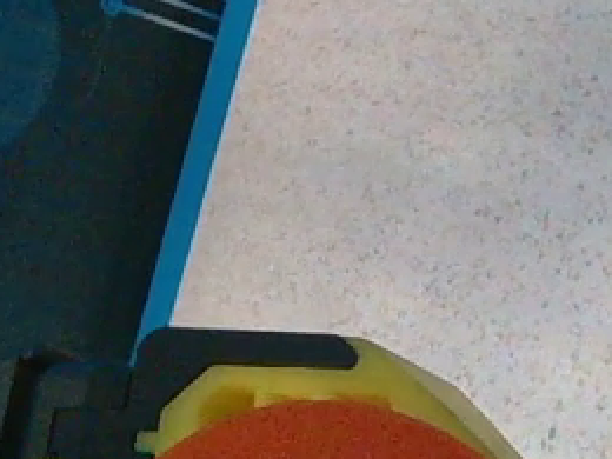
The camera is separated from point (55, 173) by 29.2 in.
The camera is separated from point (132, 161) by 30.5 in.
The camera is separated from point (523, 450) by 16.0 in.
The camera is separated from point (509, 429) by 16.3 in.
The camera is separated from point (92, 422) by 6.5 in.
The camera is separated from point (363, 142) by 22.0 in.
